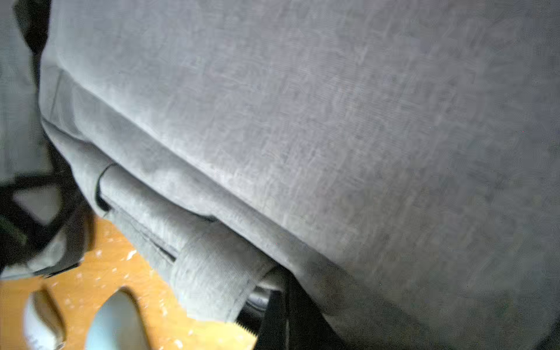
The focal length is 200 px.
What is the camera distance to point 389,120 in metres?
0.075

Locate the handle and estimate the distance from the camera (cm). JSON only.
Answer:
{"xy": [211, 273], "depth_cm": 9.5}

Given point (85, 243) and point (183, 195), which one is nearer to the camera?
point (183, 195)

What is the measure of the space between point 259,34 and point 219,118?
0.041m

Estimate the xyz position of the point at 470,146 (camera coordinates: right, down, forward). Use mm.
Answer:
(67, -9, 68)

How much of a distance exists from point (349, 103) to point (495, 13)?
5.1 cm

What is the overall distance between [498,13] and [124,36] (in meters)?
0.175

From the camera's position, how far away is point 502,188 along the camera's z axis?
0.213 ft

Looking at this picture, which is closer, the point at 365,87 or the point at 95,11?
the point at 365,87

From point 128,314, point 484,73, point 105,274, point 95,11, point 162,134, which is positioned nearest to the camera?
point 484,73

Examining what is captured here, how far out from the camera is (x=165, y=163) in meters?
0.110

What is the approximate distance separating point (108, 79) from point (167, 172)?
6.7 centimetres

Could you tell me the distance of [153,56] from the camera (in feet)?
0.356

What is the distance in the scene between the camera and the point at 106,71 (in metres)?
0.118

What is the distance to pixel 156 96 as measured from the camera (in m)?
0.105

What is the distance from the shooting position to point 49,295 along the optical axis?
329 mm

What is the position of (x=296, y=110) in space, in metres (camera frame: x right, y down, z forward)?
(0.008, -0.026, 0.085)

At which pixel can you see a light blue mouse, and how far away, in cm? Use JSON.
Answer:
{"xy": [118, 321], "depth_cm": 21.1}

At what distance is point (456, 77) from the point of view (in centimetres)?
6.9
